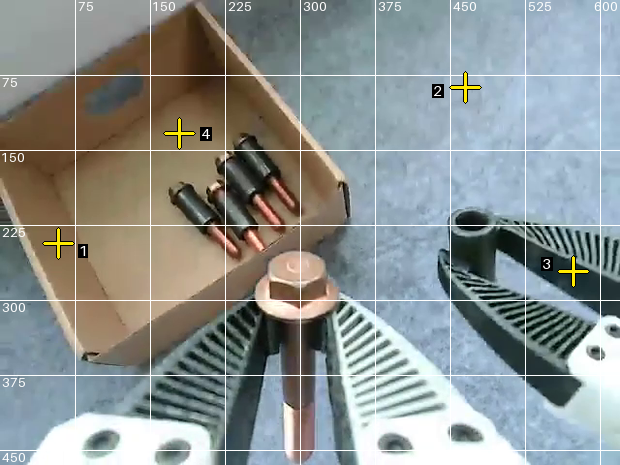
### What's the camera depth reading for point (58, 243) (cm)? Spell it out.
twenty-nine centimetres

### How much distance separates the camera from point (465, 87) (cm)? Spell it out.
thirty-four centimetres

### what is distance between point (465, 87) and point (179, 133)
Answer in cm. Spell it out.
twenty-three centimetres

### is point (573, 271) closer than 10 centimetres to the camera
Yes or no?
no

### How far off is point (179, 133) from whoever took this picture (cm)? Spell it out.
thirty-four centimetres

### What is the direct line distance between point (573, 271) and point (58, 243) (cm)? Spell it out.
twenty-nine centimetres

